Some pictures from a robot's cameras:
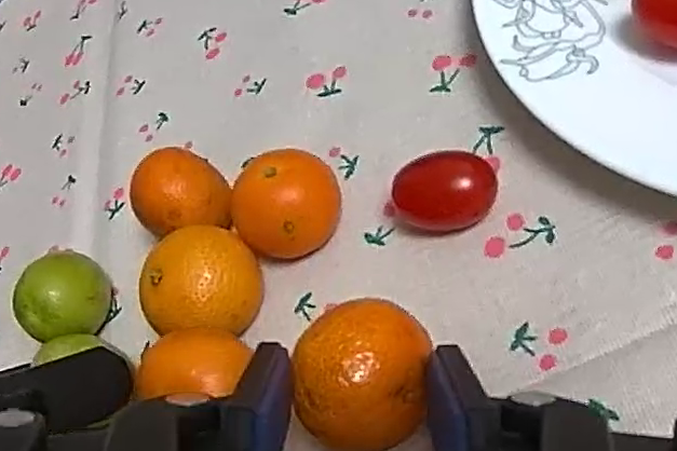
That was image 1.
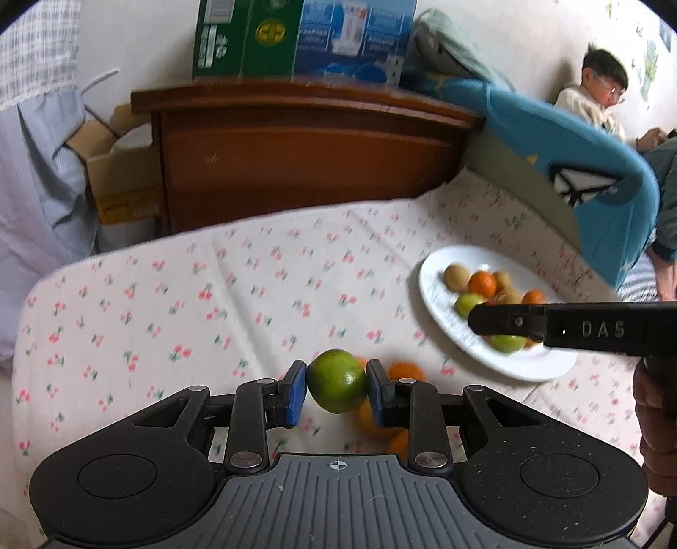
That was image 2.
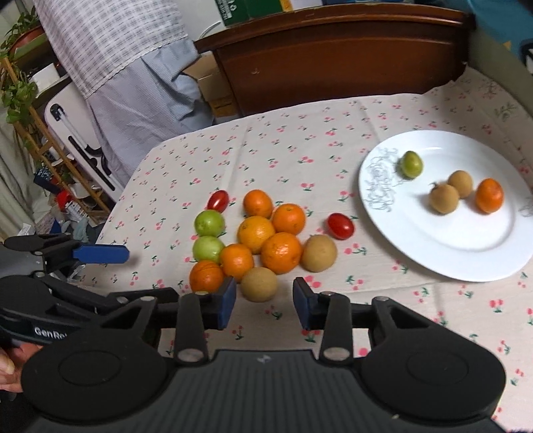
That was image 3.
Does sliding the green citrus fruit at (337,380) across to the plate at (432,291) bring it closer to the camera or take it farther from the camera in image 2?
farther
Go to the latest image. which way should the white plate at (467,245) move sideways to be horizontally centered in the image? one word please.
left
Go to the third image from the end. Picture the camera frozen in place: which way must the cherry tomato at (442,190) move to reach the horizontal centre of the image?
left
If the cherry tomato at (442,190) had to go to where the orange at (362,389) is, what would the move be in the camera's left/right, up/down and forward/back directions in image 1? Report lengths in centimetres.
2.0 to the left, 3.6 down, 5.0 back
